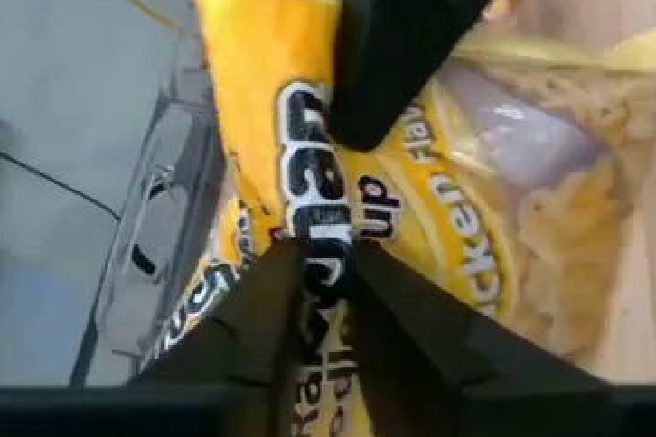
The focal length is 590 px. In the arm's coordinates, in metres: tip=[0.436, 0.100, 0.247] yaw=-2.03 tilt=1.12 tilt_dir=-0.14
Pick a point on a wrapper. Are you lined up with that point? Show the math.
Wrapper: pixel (438, 186)
Going straight down, the gripper lands at: (315, 257)
Gap right in the image ≈ 0.022 m
Gap up in the image ≈ 0.017 m
Image right, in the arm's axes = (cos(yaw), sin(yaw)) = (cos(-2.03), sin(-2.03)) = (-0.443, -0.896)
Image up, in the arm's axes = (-sin(yaw), cos(yaw)) = (0.896, -0.443)
Move = gap right * image right + gap up * image up = 0.022 * (-0.443, -0.896) + 0.017 * (0.896, -0.443) = (0.005, -0.027) m
Target = tip + move = (0.436, 0.100) + (0.005, -0.027) = (0.441, 0.073) m
Distance to move = sqrt(0.005^2 + (-0.027)^2) = 0.027 m
Lined up (within 0.02 m)? 0.027 >= 0.02, so no
